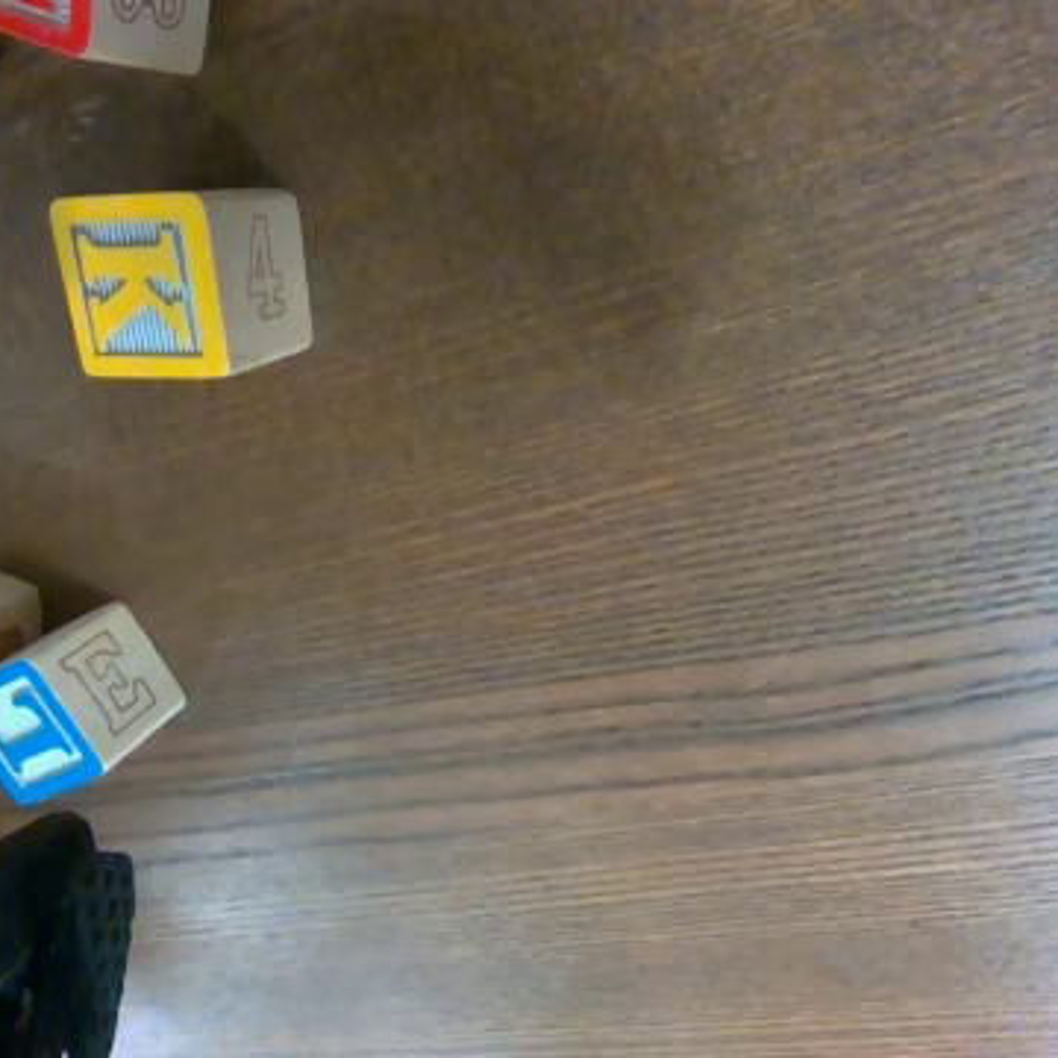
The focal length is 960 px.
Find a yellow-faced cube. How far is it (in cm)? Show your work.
Position in the image: (183, 263)
Edge pixels: (65, 289), (303, 282)
Apparent span = √((303 − 65)² + (289 − 282)²) = 238 px
Real span ≈ 4.0 cm
Depth = focal length × real span / apparent span = 960 × 4.0 / 238 = 16.1 cm
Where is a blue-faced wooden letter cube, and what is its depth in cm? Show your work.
Position in the image: (72, 703)
Edge pixels: (36, 646), (106, 768)
Apparent span = √((106 − 36)² + (768 − 646)²) = 141 px
Real span ≈ 3.0 cm
Depth = focal length × real span / apparent span = 960 × 3.0 / 141 = 20.4 cm
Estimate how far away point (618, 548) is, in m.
0.189
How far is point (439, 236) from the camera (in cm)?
17.5
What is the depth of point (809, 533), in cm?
17.9
